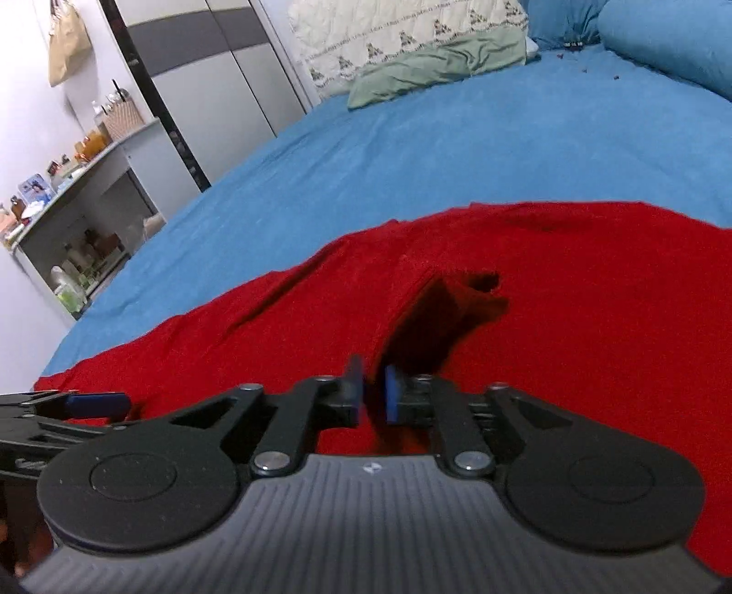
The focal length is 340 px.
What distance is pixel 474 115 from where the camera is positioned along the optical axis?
0.50m

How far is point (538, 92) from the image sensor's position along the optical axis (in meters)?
0.49

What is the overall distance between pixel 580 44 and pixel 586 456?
126.5 cm

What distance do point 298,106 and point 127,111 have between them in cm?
102.0

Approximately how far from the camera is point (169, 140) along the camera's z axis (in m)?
0.86

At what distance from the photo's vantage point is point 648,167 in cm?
21.9

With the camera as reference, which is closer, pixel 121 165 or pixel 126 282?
pixel 126 282

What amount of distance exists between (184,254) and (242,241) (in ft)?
0.52

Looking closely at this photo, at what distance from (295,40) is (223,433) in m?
1.84

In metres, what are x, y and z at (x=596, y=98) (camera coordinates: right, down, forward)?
(0.363, -0.308, 0.387)

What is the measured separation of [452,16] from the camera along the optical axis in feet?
3.18

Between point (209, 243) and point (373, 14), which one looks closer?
point (209, 243)

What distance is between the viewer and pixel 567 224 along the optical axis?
18.9cm

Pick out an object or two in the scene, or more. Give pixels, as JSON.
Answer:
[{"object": "sweater", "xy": [438, 315]}]

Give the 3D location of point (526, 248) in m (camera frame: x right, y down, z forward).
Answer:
(0.095, -0.025, 0.189)

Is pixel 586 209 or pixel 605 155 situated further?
pixel 605 155

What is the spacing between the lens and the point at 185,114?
3.117 feet

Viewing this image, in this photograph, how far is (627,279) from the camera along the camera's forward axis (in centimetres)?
14.2
